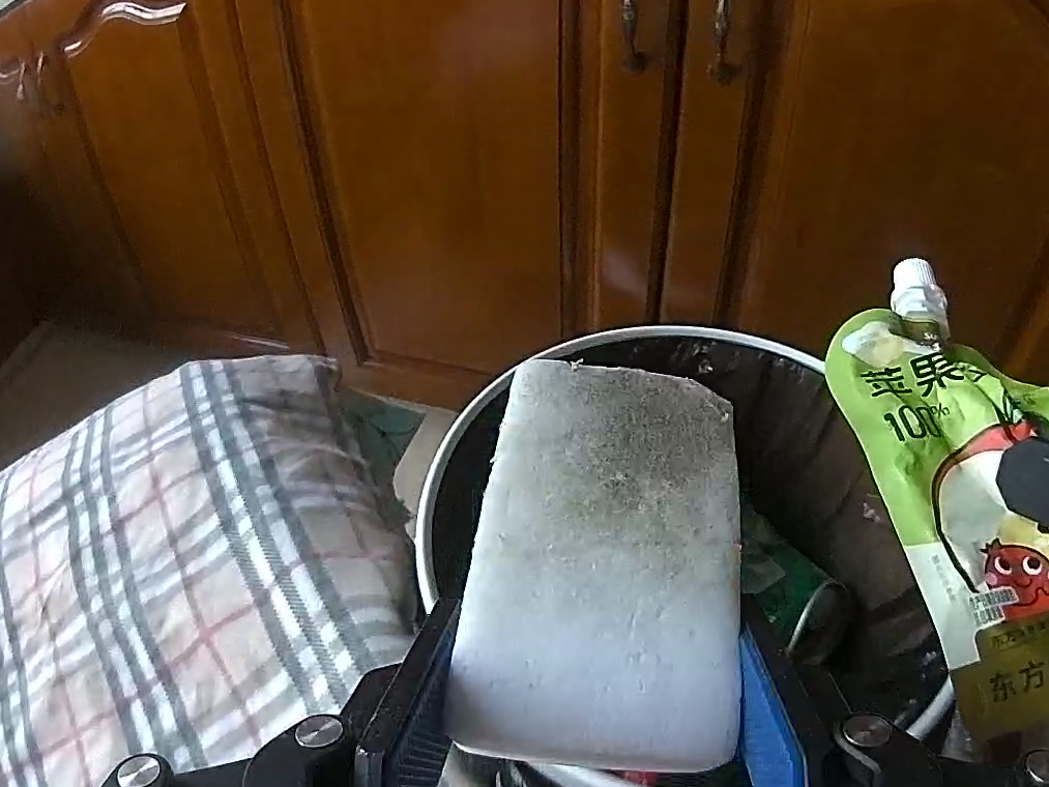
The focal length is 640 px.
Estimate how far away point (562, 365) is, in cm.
13.3
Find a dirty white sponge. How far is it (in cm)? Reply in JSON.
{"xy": [610, 555], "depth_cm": 11.0}
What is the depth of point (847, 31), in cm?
39.1
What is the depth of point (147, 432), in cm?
25.8
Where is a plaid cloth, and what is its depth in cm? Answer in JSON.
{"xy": [52, 598], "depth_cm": 20.0}
